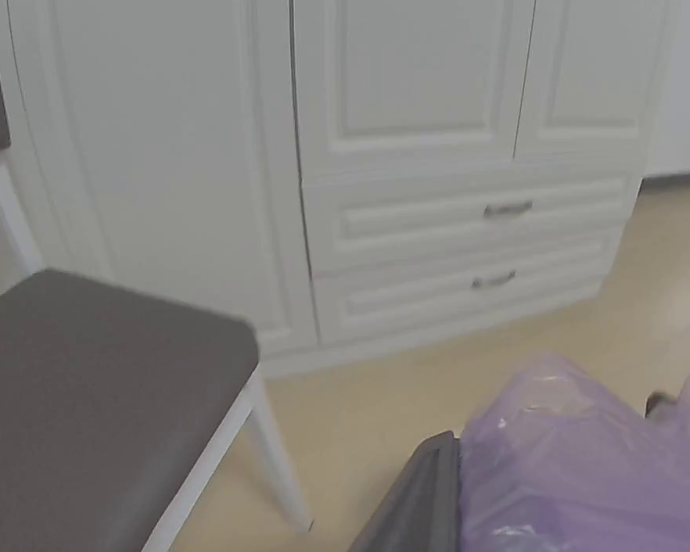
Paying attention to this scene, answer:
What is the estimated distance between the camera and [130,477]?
0.28 meters

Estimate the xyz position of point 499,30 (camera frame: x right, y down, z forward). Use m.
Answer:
(0.236, -0.405, 0.556)

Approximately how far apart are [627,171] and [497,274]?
0.41 meters

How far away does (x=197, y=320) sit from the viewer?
417 millimetres

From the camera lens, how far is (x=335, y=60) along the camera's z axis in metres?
0.55

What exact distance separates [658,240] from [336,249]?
1.29 m

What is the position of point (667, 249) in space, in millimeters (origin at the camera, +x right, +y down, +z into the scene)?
(1169, -75, 1176)

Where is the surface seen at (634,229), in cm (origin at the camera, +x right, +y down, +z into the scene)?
(112.3, -16.8, 131.1)

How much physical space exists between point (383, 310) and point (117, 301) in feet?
1.73

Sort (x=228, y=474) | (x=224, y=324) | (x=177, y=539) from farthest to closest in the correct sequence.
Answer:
(x=228, y=474), (x=177, y=539), (x=224, y=324)

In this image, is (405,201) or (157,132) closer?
(157,132)

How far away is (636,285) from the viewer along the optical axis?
40.87 inches

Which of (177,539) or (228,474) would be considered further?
(228,474)

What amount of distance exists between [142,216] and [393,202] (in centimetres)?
41.7

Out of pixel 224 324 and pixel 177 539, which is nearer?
pixel 224 324

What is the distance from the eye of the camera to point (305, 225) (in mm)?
701

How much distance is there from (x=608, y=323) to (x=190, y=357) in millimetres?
1008

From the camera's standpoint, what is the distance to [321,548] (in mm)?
611

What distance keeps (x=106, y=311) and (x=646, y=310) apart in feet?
4.03

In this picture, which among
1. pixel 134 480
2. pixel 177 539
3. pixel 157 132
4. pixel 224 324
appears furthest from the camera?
pixel 177 539

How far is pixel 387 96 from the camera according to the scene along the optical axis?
0.60 metres

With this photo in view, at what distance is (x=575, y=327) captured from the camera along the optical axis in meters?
0.94

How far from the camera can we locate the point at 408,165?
26.46 inches
